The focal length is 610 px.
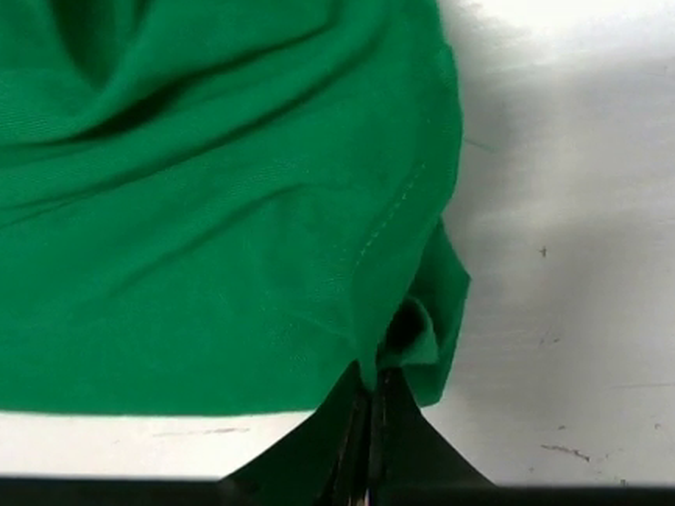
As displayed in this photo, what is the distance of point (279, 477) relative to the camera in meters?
0.08

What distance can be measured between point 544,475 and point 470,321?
60 mm

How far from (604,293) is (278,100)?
10.1 centimetres

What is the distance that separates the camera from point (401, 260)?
158 mm

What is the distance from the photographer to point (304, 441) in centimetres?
9.3

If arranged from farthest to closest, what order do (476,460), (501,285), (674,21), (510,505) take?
(476,460) → (501,285) → (674,21) → (510,505)

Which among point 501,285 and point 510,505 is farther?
point 501,285

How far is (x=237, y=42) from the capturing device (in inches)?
6.05

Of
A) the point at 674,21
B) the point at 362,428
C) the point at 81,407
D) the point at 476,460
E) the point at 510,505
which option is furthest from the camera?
the point at 81,407

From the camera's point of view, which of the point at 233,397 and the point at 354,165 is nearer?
the point at 354,165

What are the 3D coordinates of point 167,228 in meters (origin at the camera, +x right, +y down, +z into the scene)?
(-0.048, -0.007, 0.181)

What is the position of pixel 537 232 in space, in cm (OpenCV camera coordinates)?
(5.4, -0.5, 16.0)

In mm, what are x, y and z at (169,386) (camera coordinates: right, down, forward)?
(-56, 45, 207)

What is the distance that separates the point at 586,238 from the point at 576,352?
0.04 m

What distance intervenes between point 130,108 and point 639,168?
0.13 metres

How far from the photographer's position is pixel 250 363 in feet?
0.64

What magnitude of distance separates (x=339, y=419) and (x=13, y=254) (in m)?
0.14

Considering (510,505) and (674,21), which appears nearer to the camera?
(510,505)

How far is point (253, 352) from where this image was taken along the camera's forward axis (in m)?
0.19

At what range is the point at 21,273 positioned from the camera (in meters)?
0.20

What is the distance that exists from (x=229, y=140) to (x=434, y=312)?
0.07 metres

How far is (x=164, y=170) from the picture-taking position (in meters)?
0.17

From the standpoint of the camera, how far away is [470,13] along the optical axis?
148 mm
